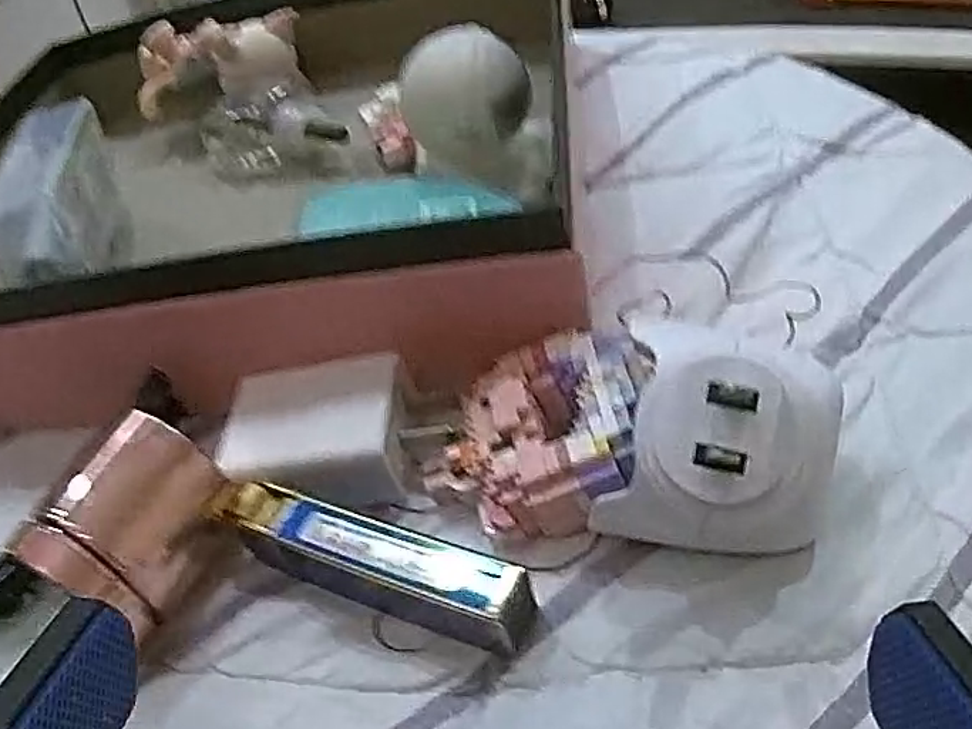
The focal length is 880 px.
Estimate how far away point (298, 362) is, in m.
0.250
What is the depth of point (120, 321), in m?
0.242
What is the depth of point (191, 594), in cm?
22.0
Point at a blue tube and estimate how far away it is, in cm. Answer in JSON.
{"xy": [394, 551], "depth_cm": 19.9}
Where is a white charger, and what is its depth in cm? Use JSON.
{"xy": [729, 447], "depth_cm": 17.2}
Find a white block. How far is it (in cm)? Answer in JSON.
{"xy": [309, 423], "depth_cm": 23.1}
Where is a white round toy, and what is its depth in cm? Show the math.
Pixel: (463, 84)
Edge pixels: (412, 135), (532, 99)
Size in pixels = sqrt((532 - 412)**2 + (135 - 99)**2) = 125 px
Physical size ~ 4.0 cm
Depth = focal length * physical size / size in pixels = 880 * 4.0 / 125 = 28.2 cm
